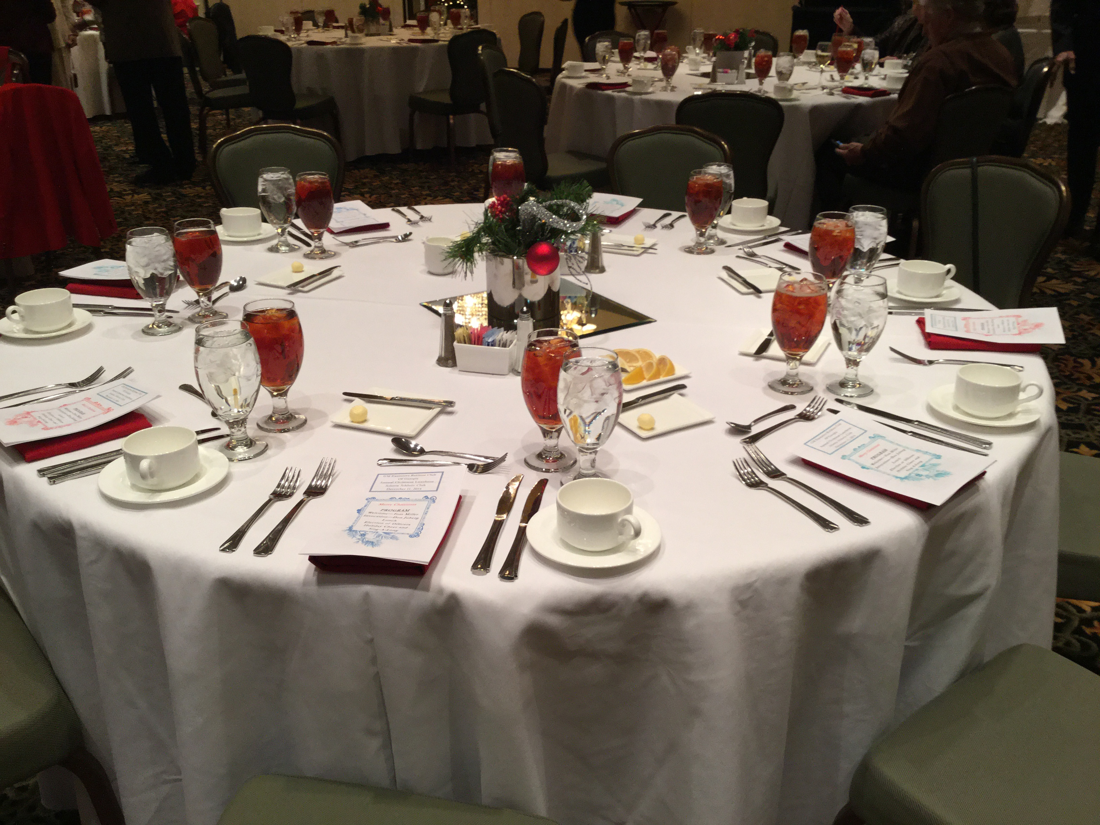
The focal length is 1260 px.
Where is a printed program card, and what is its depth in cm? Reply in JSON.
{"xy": [889, 458], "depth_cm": 152.7}
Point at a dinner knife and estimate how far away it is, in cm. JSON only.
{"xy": [921, 425], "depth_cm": 162.9}
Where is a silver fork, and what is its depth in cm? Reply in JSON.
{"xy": [950, 361], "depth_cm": 180.7}
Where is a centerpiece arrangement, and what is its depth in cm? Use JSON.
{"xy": [526, 248], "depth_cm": 184.5}
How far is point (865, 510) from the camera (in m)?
1.452
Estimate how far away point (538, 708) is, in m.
1.388
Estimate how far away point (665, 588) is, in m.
1.342
